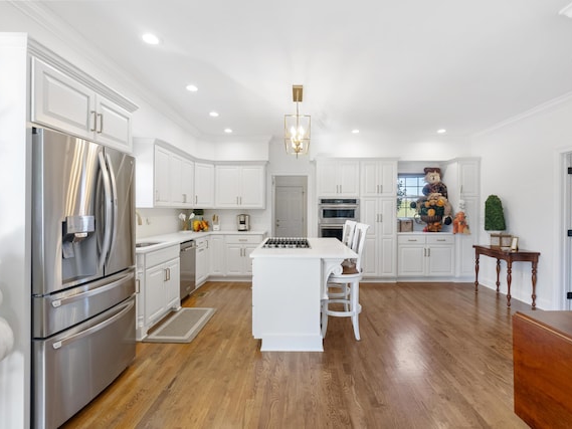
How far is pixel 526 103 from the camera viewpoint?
3670 mm

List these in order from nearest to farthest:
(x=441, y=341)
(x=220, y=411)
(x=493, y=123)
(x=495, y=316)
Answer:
(x=220, y=411) < (x=441, y=341) < (x=495, y=316) < (x=493, y=123)

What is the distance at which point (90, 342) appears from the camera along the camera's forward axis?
6.21 feet

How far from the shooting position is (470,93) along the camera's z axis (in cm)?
344

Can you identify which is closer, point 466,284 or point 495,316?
point 495,316

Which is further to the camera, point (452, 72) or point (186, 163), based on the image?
point (186, 163)

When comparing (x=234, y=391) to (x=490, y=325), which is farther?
(x=490, y=325)

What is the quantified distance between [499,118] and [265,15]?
400 centimetres

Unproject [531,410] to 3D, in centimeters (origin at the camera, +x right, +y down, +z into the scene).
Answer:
(117, 93, 133)

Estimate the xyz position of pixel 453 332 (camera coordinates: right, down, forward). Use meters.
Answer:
(1.82, 1.27, 3.04)

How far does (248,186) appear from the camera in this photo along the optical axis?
17.9ft

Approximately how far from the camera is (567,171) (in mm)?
3511

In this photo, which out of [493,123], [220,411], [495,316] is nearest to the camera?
[220,411]

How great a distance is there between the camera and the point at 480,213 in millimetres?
4959

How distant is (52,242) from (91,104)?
0.99 meters

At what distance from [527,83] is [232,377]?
4.22m

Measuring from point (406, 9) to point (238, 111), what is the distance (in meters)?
2.65

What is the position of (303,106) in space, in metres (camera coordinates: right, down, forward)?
(0.24, -1.48, 3.93)

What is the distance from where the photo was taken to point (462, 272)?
5052 mm

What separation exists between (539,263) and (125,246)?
16.4ft

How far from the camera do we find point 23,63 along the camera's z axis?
1.57 metres

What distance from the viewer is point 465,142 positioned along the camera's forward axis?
5.36 metres

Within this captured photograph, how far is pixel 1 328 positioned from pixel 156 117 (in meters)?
3.21
